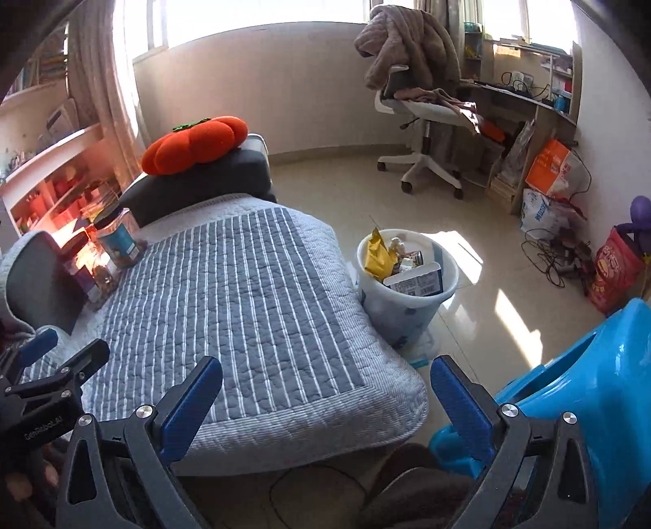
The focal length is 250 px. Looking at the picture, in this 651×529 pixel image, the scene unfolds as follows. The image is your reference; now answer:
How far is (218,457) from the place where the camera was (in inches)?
10.17

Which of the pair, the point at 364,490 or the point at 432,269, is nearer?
the point at 432,269

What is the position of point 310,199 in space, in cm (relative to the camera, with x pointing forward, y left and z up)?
(121.5, 8.1, 43.9)

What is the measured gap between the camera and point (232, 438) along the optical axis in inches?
10.45

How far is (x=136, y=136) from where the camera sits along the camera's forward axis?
3.009ft

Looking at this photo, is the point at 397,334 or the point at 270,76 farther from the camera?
the point at 270,76

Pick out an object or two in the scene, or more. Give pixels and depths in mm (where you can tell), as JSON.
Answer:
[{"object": "blue plastic stool", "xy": [578, 399]}, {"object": "white trash bin", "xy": [407, 301], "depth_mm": 357}, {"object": "office chair", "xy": [423, 122]}, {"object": "yellow wrapper", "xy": [376, 256], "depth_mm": 409}]

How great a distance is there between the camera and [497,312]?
695 mm

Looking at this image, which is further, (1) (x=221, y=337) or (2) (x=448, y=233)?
(2) (x=448, y=233)

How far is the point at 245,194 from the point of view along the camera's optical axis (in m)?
0.703

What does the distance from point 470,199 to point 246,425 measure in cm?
150.5

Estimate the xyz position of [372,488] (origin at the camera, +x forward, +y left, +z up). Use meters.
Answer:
(0.400, -0.098, -0.432)

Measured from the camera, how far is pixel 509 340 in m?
0.621

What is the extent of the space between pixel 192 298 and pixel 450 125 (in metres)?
1.799

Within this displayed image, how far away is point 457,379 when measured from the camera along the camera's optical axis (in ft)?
0.274

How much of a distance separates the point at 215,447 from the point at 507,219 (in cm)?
153.5

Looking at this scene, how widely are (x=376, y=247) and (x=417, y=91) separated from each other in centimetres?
111.7

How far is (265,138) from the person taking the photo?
1.471 metres
